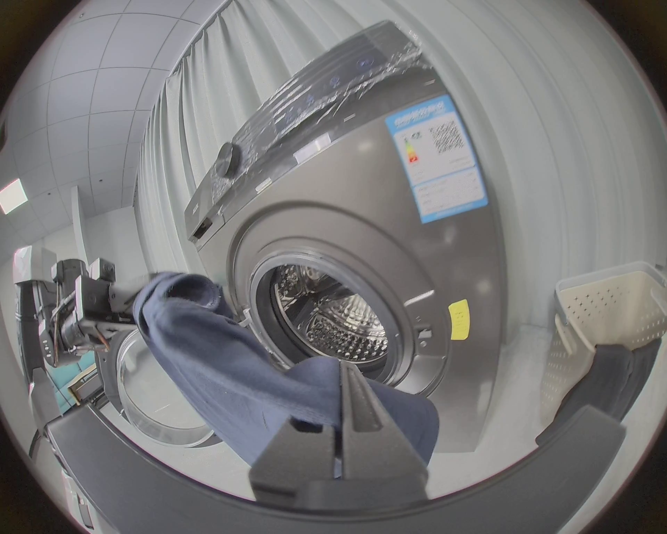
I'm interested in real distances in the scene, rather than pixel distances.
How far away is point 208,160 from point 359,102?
1.16 m

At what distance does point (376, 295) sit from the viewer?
0.737 ft

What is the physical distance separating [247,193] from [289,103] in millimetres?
143

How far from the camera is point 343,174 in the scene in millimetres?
183

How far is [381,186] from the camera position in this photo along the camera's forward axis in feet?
0.56

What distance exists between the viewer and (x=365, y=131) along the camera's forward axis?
154 millimetres

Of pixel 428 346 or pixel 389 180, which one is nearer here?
pixel 389 180

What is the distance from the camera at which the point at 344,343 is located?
0.51 metres

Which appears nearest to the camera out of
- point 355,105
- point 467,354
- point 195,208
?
point 355,105

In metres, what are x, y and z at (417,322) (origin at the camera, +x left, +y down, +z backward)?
(-0.107, 0.071, -0.214)

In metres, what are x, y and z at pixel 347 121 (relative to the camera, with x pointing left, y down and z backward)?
(-0.014, -0.151, -0.156)

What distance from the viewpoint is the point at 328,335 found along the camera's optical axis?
55.3 cm

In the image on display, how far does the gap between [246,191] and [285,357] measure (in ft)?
1.23

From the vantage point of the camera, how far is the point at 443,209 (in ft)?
0.50

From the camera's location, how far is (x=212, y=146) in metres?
0.82

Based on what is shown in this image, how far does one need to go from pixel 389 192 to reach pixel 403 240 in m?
0.05

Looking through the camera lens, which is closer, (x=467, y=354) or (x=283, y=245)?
(x=467, y=354)

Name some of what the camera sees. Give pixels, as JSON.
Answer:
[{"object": "dark garment", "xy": [611, 369]}]
